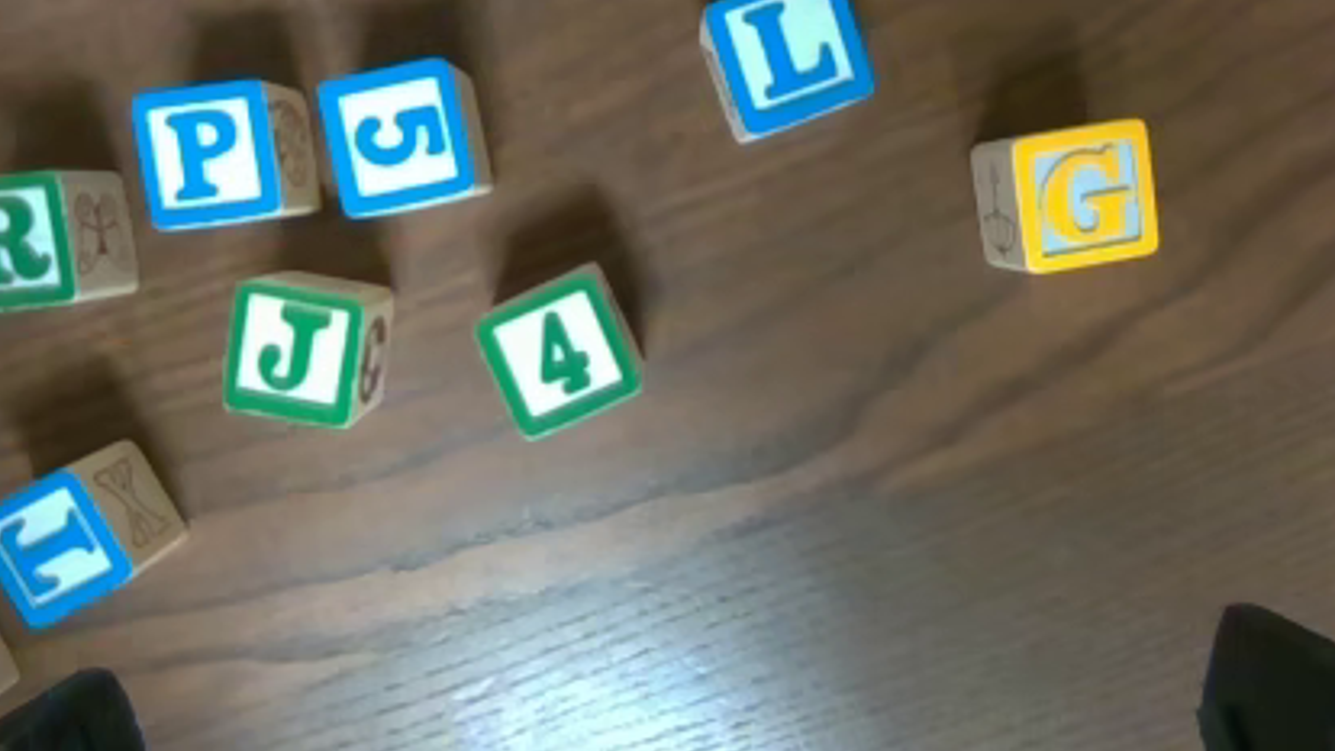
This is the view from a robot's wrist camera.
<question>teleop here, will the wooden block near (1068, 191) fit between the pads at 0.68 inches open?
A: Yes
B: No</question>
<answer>B</answer>
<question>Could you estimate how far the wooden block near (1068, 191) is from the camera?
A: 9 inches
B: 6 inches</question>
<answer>A</answer>
